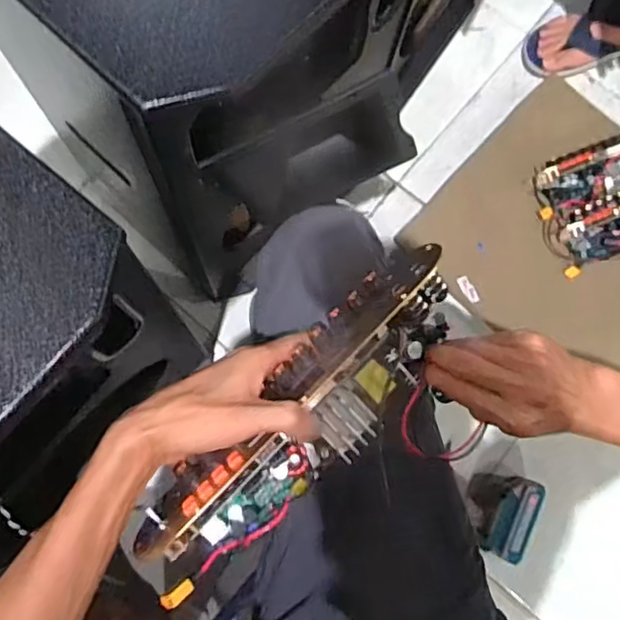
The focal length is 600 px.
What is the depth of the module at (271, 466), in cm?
41.9
